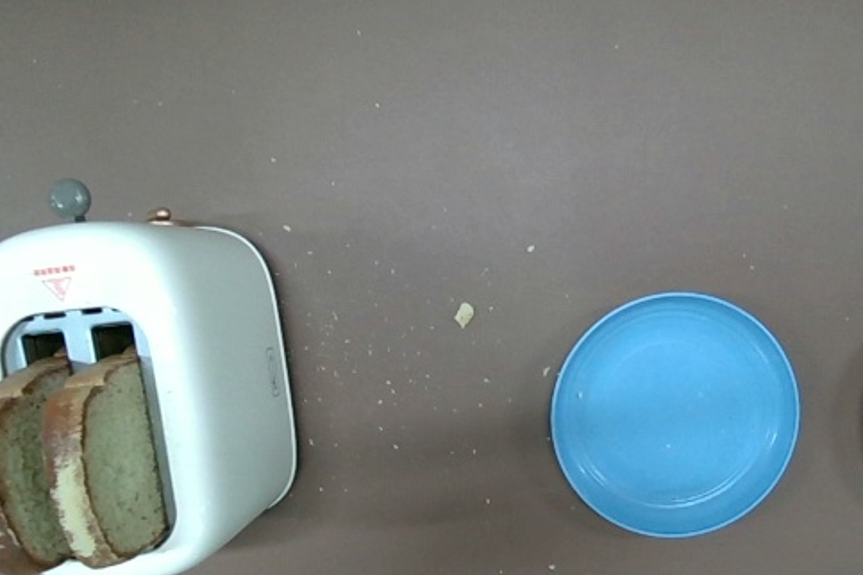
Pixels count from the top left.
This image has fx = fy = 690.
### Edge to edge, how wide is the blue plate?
7.8 inches

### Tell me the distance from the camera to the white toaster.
15.8 inches

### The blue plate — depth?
22.1 inches

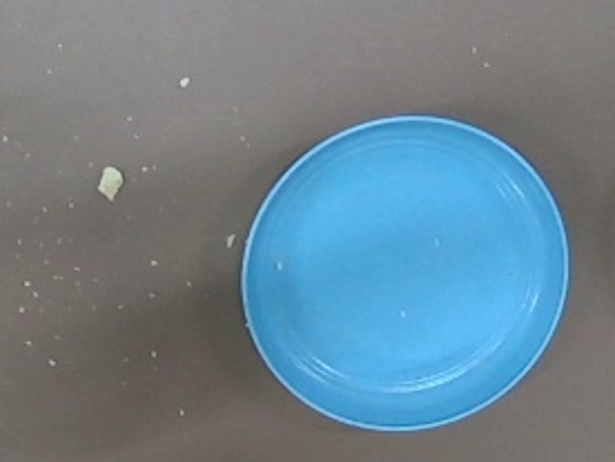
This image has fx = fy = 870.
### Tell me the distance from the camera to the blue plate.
21.1 inches

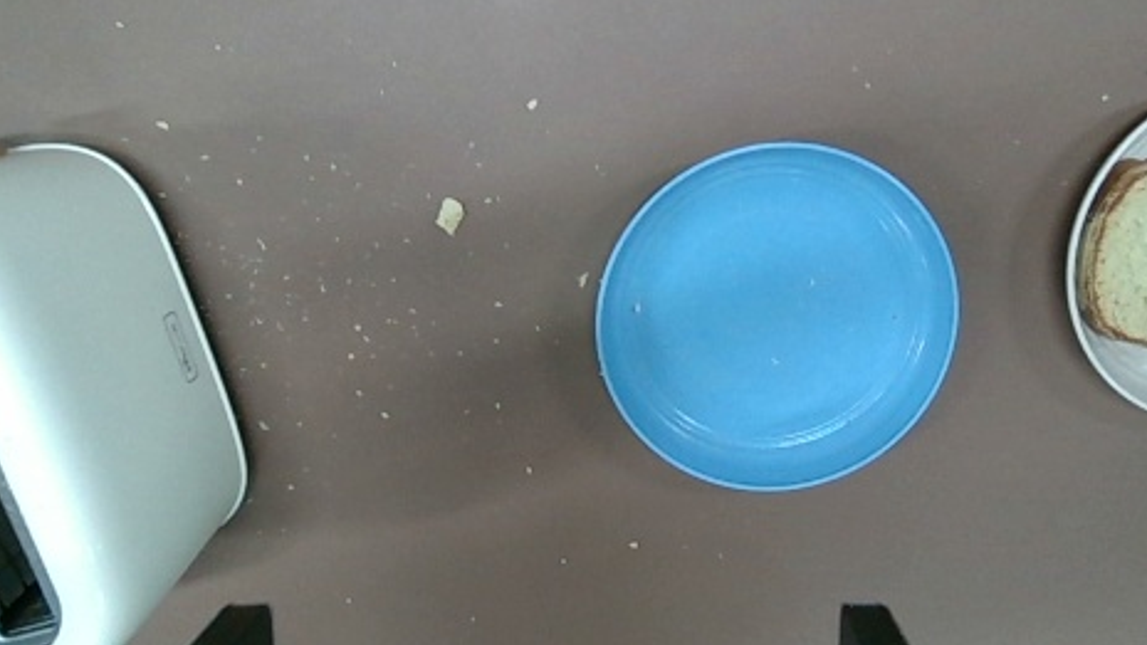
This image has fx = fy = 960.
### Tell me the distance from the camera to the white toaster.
14.7 inches

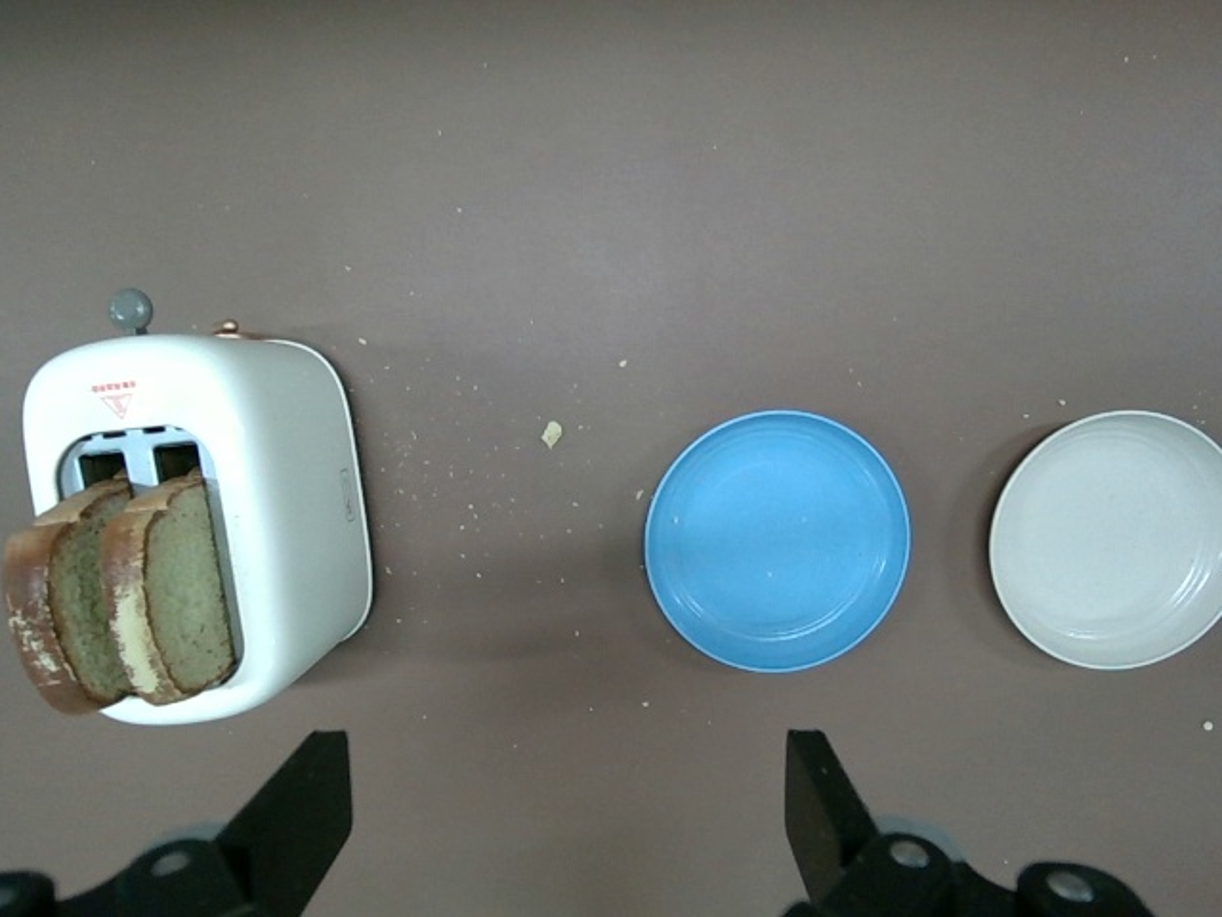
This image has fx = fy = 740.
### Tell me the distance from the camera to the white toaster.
16.0 inches

